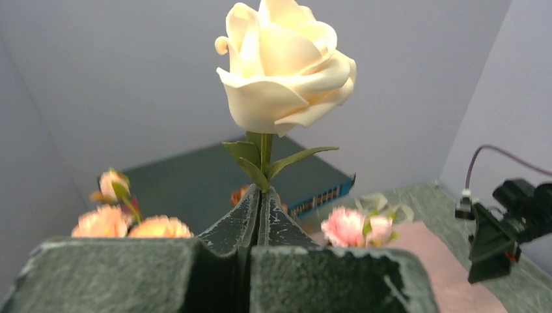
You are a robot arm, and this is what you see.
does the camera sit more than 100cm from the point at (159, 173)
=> no
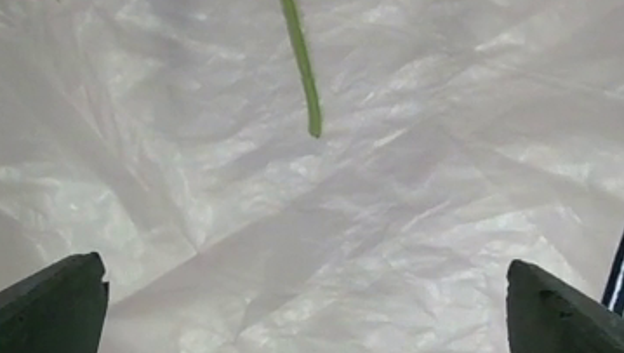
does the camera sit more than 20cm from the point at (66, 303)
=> no
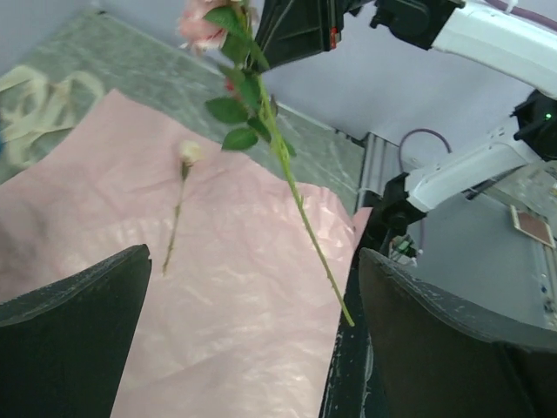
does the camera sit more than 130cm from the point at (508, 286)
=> no
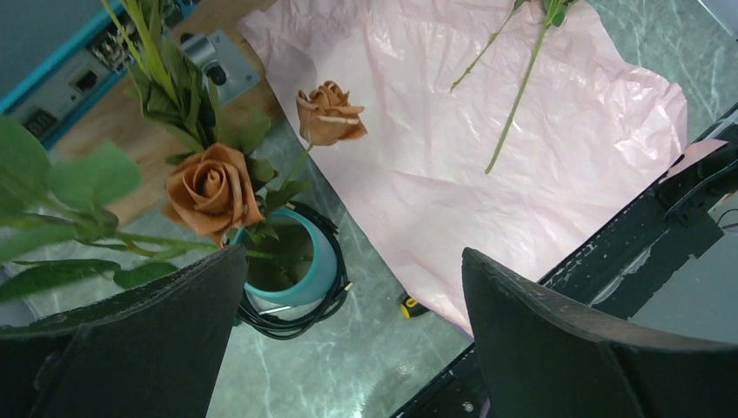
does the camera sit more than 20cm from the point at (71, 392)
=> no
